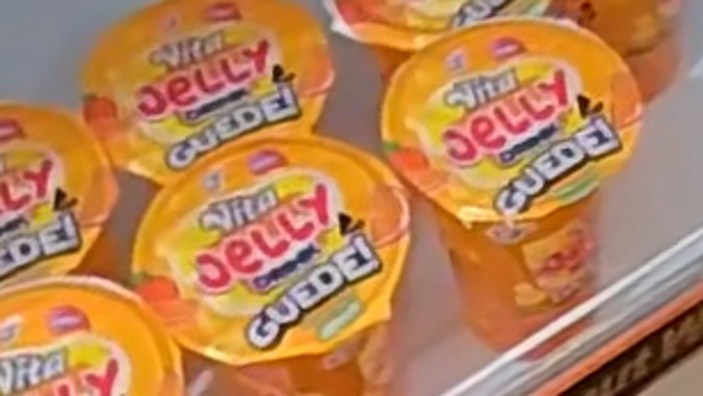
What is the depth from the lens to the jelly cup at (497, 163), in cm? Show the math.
Edge pixels: (507, 19), (507, 349)
Real size parallel to the image plane ≈ 10.1 cm
Apparent size = 349 - 19 = 330 px
Focal length ≈ 1320 px
Depth = focal length × real size / apparent size = 1320 × 10.1 / 330 = 40.4 cm
